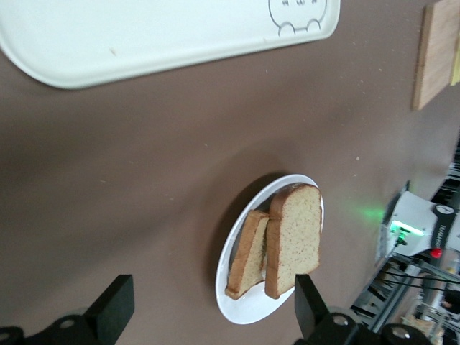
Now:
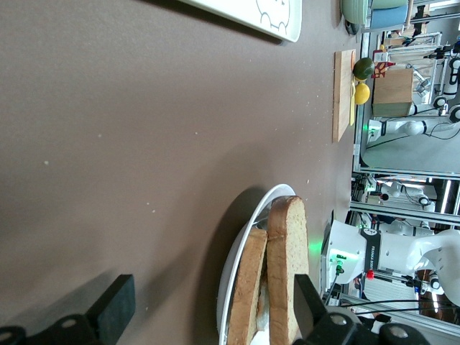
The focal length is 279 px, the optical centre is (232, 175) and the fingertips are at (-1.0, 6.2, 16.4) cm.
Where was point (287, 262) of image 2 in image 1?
[281, 238]
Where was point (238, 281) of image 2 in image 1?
[239, 245]
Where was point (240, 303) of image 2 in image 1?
[238, 260]
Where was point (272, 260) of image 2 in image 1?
[269, 234]
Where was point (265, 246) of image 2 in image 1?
[266, 224]
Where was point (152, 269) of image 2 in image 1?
[169, 237]
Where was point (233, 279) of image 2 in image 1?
[232, 243]
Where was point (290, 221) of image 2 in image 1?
[289, 206]
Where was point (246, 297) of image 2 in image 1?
[243, 257]
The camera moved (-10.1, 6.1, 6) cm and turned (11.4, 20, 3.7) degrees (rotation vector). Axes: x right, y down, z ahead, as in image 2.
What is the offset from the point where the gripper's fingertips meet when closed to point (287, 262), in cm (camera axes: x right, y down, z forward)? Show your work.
Same point in image 1: (281, 238)
Lens distortion: small
Without the rotation = (281, 238) rotated by (-11.4, -20, -3.7) degrees = (189, 300)
Parallax in x = 189 - 287 = -98 px
Pixels from centre = 189 - 232 = -43 px
Depth = (focal length * move right - pixels from centre * move ahead) / parallax = (279 * (-10.1) - (-43) * 6) / (-98) = (-2817.9 - (-258)) / (-98) = -2559.9 / (-98) = 26.1 cm
Right of the camera = (x - centre x) * depth / focal length = (287 - 232) * 26.1 / 279 = 5.1 cm
Down from the camera = (y - centre y) * depth / focal length = (262 - 175) * 26.1 / 279 = 8.1 cm
Offset = (right, down, depth) - fingertips = (5.1, 8.1, 26.1) - (-1.0, 6.2, 16.4) = (6.1, 1.9, 9.7) cm
Between the fingers? no
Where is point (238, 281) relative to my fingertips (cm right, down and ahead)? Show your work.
Same point in image 1: (239, 245)
Lens distortion: small
Without the rotation = (239, 245) rotated by (-11.4, -20, -3.7) degrees = (142, 317)
Parallax in x = 142 - 238 = -96 px
Pixels from centre = 142 - 232 = -90 px
Depth = (focal length * move right - pixels from centre * move ahead) / parallax = (279 * (-10.1) - (-90) * 6) / (-96) = (-2817.9 - (-540)) / (-96) = -2277.9 / (-96) = 23.7 cm
Right of the camera = (x - centre x) * depth / focal length = (238 - 232) * 23.7 / 279 = 0.5 cm
Down from the camera = (y - centre y) * depth / focal length = (281 - 175) * 23.7 / 279 = 9.0 cm
Offset = (right, down, depth) - fingertips = (0.5, 9.0, 23.7) - (-1.0, 6.2, 16.4) = (1.5, 2.8, 7.3) cm
Between the fingers? no
